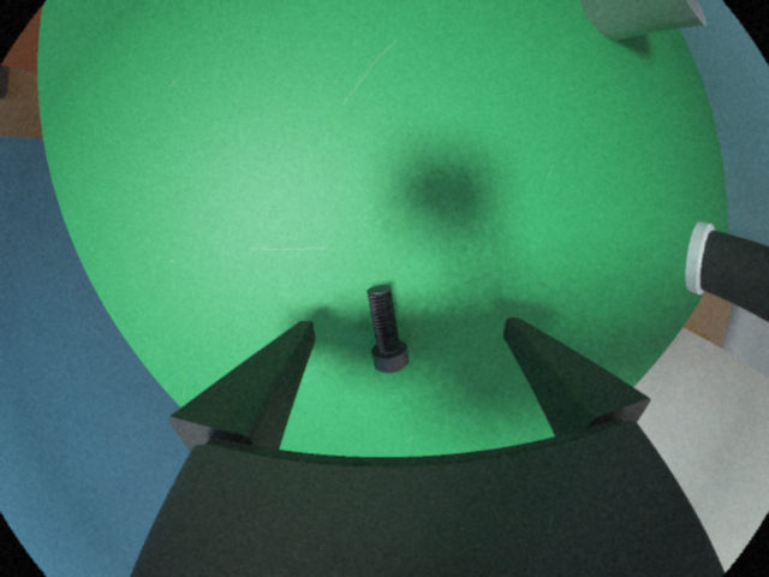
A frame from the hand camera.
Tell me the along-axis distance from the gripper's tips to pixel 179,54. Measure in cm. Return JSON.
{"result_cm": 2.3}
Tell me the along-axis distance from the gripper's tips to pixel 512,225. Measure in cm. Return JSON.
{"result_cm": 4.0}
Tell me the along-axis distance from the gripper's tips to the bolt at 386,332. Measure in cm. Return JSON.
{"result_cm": 1.1}
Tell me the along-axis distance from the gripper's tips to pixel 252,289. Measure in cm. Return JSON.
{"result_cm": 1.7}
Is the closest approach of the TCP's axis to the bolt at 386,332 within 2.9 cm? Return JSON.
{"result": true}
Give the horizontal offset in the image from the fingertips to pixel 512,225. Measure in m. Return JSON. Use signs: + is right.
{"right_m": 0.058}
